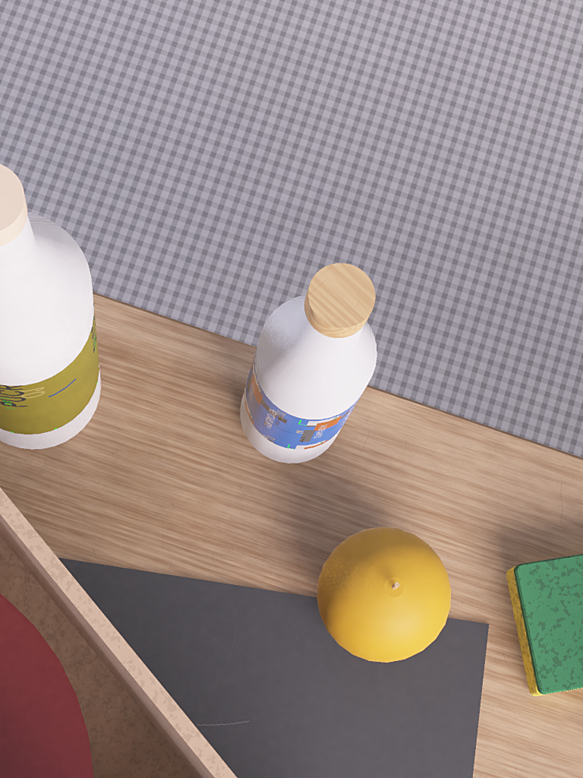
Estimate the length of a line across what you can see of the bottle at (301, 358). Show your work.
Physical size ~ 5.9 cm
Endpoints: (257, 343), (369, 381)
Apparent size = sqrt((369 - 257)**2 + (381 - 343)**2) = 118 px
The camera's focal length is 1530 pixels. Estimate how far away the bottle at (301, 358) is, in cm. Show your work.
Distance from the camera = focal length * physical size / apparent size = 1530 * 5.9 / 118 = 76.5 cm
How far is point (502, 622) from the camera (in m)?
0.881
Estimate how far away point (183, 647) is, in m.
0.858
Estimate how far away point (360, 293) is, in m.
0.676
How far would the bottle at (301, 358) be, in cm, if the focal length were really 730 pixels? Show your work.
Distance from the camera = focal length * physical size / apparent size = 730 * 5.9 / 118 = 36.5 cm
